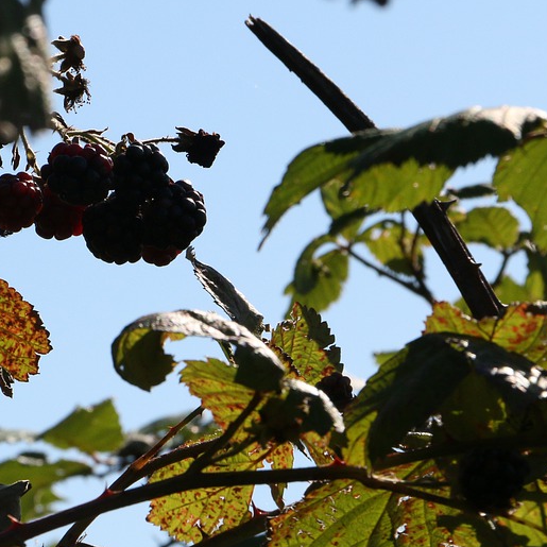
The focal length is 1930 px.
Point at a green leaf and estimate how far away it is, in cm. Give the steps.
Location: (402, 159)
Edges: (268, 200), (543, 116)
Size in the image = sqrt((543 - 268)^2 + (200 - 116)^2) = 288 px
Physical size: about 6.3 cm
Depth = focal length * physical size / size in the image = 1930 * 6.3 / 288 = 42.2 cm
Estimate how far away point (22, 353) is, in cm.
53.7
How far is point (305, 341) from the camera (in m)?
0.483
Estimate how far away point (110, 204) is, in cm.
56.6
